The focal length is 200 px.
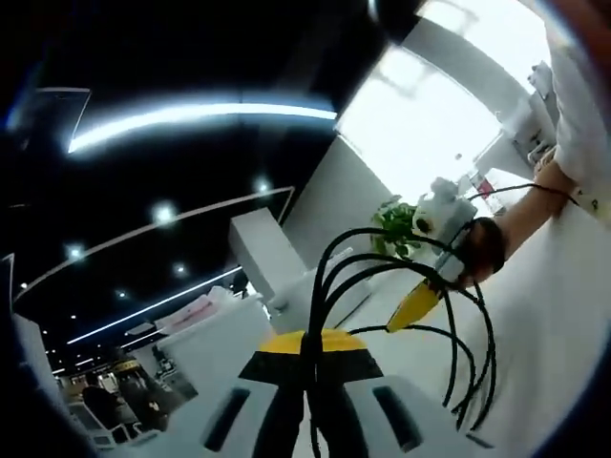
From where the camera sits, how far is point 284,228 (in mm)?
4748

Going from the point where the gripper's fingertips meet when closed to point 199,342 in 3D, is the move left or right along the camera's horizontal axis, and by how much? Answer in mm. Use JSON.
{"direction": "left", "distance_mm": 347}

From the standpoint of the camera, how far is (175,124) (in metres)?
1.510

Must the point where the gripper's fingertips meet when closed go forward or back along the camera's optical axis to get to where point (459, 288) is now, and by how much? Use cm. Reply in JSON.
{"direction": "forward", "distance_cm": 4.6}

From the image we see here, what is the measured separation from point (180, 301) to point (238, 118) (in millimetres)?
4553

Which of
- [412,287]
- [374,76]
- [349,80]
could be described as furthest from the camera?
[349,80]

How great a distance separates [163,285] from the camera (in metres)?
3.528

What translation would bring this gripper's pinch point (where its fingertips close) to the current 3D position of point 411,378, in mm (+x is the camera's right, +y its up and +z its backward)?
(127, -132, -55)

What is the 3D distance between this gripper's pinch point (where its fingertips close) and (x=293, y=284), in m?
0.588

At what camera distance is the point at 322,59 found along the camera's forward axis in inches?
70.37

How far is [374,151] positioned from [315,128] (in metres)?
0.984

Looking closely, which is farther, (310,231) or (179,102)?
(310,231)

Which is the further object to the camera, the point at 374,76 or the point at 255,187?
the point at 255,187

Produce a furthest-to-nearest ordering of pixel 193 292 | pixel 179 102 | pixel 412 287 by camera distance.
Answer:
pixel 193 292, pixel 179 102, pixel 412 287

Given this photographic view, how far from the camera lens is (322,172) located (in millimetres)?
3358

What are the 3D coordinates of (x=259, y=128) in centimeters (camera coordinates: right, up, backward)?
(-68.6, 134.2, -228.6)

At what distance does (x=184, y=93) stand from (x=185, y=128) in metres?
0.432

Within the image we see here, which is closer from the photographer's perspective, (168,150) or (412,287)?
(412,287)

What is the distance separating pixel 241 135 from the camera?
2223 millimetres

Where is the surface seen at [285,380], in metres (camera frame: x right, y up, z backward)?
(-0.010, -0.054, -0.058)

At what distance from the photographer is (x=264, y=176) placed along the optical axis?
123.86 inches

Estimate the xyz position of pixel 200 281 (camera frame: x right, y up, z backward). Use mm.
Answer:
(-2862, -1235, -4454)

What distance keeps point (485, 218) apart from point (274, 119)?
8.712 feet

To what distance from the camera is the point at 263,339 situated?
596 mm

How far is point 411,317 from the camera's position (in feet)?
0.514

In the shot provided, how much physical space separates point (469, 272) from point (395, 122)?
8.534 feet

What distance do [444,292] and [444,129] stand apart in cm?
243.1
